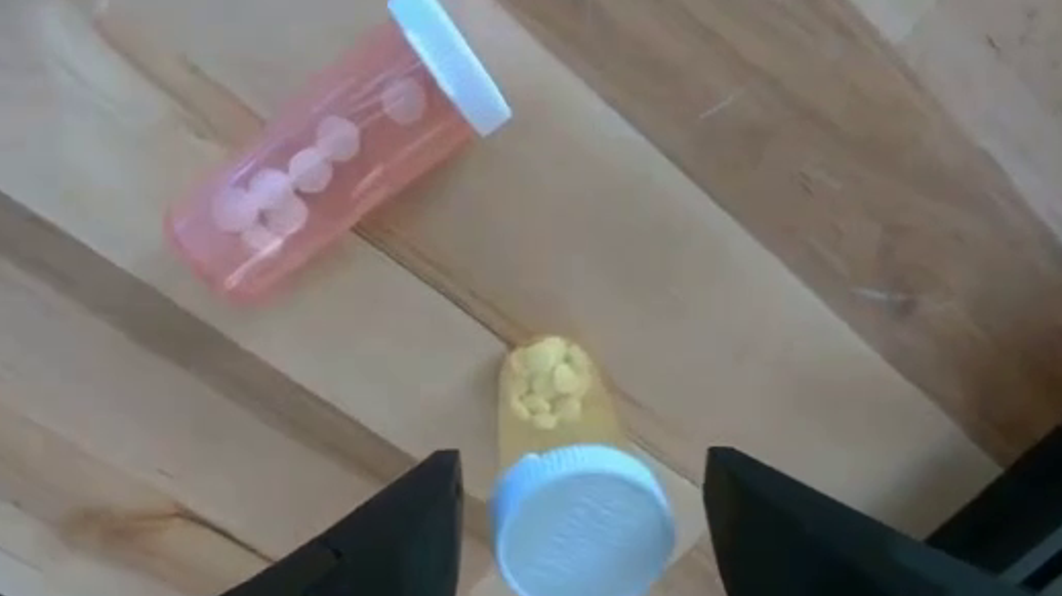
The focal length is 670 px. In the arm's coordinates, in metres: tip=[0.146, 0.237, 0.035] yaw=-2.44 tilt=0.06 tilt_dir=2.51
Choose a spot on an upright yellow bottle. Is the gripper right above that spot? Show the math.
Upright yellow bottle: at (566, 480)
Where the gripper would land: (596, 474)
Offset right in the image ≈ -0.005 m
Offset up in the image ≈ 0.007 m
Image right, in the arm's axes = (cos(yaw), sin(yaw)) = (cos(-2.44), sin(-2.44)) = (-0.764, -0.645)
Image up, in the arm's axes = (-sin(yaw), cos(yaw)) = (0.645, -0.764)
Move = offset right × image right + offset up × image up = -0.005 × (-0.764, -0.645) + 0.007 × (0.645, -0.764) = (0.008, -0.002) m
New position = tip + move = (0.146, 0.237) + (0.008, -0.002) = (0.154, 0.235) m
Length of the move = √(0.008² + (-0.002)²) = 0.008 m
Lined up (within 0.02 m)? 0.008 < 0.02, so yes
